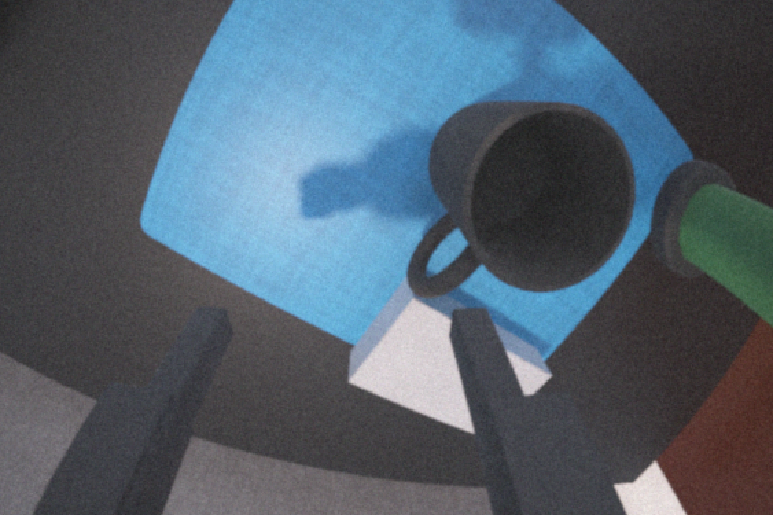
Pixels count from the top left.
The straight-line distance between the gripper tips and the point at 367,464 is 0.248m.
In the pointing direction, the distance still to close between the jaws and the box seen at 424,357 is 0.063m.
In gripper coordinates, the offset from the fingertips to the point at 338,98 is 0.006m left, 0.075m up and 0.102m forward.
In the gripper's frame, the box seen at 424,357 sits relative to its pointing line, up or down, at 0.072m down.
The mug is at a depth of 0.208m.
